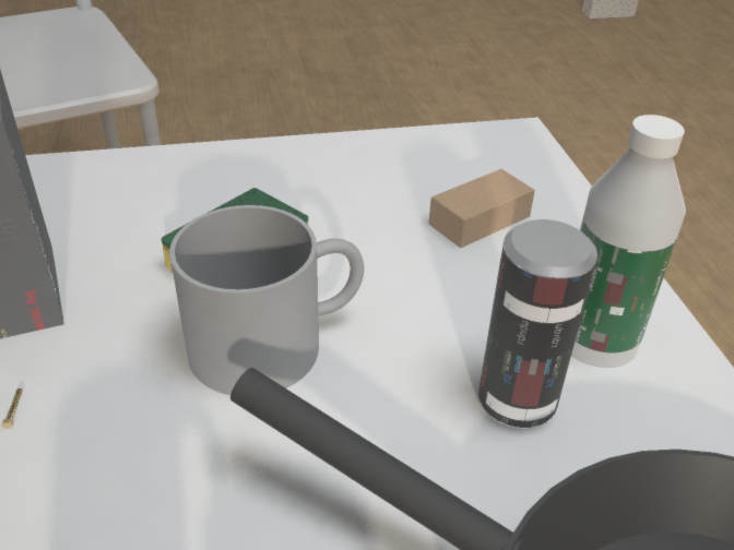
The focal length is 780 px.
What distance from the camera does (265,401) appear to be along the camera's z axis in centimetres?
42.5

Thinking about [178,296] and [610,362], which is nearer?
[178,296]

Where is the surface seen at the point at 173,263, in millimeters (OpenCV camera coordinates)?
(-118, -7, 482)

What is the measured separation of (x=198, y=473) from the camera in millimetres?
472

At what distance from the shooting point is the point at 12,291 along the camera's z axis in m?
0.537

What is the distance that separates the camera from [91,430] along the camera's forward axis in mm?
496

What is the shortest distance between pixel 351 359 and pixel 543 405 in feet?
0.455

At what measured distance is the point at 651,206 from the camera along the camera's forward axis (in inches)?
18.36

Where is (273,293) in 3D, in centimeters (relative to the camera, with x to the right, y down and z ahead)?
(-5.6, 1.1, 46.9)

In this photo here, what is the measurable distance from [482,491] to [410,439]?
0.057 metres

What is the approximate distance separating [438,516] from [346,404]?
13.5 centimetres

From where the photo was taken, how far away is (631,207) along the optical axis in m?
0.469

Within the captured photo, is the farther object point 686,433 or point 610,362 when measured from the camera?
point 610,362

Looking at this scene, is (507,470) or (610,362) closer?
(507,470)

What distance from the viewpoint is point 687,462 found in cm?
43.3

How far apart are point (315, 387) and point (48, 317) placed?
0.648 feet

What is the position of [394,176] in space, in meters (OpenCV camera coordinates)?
(0.026, -0.093, 0.736)

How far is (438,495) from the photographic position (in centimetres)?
40.0

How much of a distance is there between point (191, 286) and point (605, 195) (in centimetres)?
25.9

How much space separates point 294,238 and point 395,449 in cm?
15.6

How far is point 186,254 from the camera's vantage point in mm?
518
